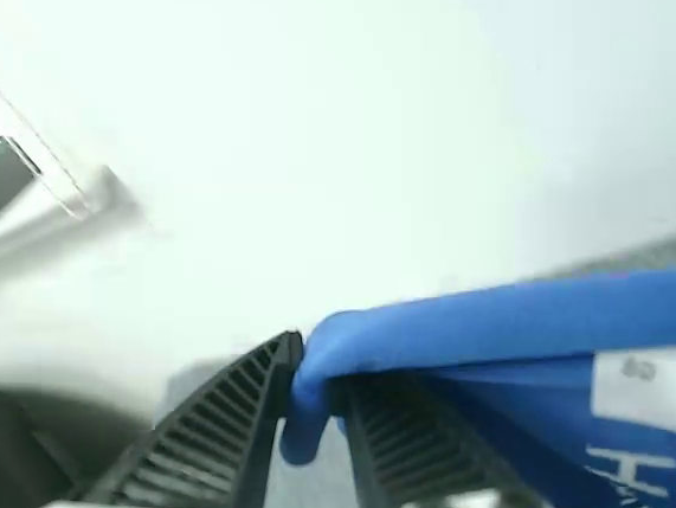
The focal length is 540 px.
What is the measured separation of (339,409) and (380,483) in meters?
0.037

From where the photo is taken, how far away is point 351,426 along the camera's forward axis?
0.110 m

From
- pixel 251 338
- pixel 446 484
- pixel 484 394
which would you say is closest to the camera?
pixel 446 484

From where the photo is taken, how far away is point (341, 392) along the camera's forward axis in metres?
0.119

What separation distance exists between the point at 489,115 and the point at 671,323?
372 millimetres

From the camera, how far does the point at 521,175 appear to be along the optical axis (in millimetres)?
479

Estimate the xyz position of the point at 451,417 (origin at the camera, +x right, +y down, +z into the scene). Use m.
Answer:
(0.021, 0.030, 0.099)

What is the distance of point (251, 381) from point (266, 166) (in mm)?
363

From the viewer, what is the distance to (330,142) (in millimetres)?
447

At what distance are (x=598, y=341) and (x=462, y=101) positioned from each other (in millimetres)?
361

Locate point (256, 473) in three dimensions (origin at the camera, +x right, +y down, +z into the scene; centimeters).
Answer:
(-1.5, 3.9, 9.6)

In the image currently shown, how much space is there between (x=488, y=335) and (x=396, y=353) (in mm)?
18

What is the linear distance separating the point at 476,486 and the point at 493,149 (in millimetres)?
411

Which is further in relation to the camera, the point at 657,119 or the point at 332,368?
the point at 657,119

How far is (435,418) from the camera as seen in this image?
10.0 cm

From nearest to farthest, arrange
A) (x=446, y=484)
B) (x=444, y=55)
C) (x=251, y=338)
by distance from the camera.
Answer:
(x=446, y=484) < (x=444, y=55) < (x=251, y=338)

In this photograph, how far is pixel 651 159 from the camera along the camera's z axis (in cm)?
47.2

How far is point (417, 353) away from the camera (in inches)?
4.22

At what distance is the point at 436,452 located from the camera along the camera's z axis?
0.297ft

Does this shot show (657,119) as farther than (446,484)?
Yes

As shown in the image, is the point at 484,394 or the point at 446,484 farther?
the point at 484,394

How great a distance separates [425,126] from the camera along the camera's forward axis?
441mm

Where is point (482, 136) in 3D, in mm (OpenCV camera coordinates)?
(120, -98, 451)
